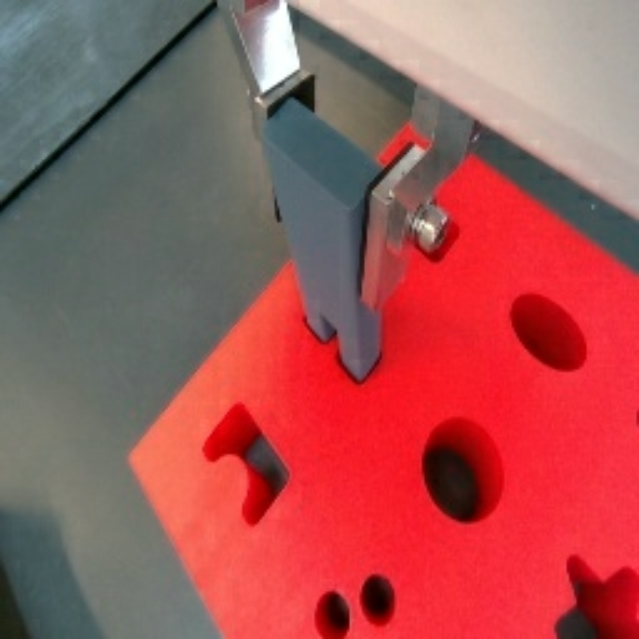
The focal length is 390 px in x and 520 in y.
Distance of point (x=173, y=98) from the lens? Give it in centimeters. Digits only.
34.5
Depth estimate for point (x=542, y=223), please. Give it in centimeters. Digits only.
20.7
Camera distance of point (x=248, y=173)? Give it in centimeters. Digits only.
30.7
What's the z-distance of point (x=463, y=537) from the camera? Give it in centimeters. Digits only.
16.5
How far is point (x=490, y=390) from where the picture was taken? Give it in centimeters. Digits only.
18.4
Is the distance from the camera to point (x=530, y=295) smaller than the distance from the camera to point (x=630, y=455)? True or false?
False.
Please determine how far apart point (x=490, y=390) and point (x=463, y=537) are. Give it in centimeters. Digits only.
5.2
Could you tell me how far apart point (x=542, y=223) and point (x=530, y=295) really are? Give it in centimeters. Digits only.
3.4
